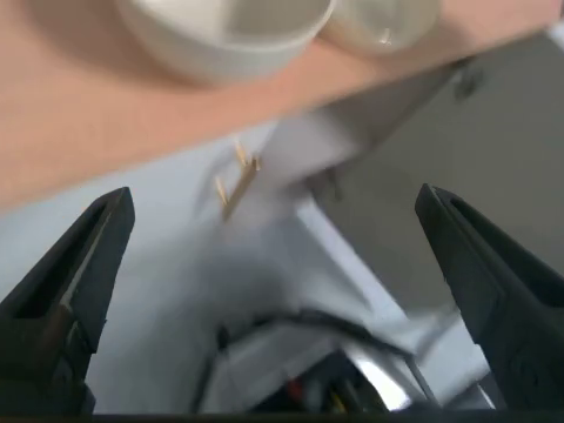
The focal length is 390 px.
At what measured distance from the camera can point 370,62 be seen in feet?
1.07

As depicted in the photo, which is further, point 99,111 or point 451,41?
point 451,41

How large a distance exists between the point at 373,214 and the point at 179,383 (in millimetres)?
606

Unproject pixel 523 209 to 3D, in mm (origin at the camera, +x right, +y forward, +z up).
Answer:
(384, 643, 3)

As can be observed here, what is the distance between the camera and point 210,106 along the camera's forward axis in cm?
25.2

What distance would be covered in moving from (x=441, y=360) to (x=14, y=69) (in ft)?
4.08

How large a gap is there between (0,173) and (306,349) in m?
0.68

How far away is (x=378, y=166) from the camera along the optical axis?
2.720 ft

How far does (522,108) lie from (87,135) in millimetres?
582

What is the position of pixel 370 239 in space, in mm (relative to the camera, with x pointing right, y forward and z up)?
(217, 971, -68)

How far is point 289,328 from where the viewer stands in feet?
2.57

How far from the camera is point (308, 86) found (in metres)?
0.29

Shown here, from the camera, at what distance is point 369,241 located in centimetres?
98.0

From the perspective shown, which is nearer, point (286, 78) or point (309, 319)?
point (286, 78)

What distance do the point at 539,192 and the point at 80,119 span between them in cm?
63.9

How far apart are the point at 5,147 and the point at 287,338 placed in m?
0.66

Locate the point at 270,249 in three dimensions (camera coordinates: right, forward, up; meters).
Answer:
(-0.033, 1.075, -0.106)

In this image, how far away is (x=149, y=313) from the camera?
901 millimetres

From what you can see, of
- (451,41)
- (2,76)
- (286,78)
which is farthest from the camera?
(451,41)

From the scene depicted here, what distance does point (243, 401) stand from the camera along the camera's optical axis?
0.69m

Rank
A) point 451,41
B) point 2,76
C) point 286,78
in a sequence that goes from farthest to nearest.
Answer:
1. point 451,41
2. point 286,78
3. point 2,76

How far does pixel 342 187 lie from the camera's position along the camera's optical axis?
0.95 m

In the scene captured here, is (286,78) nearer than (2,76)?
No
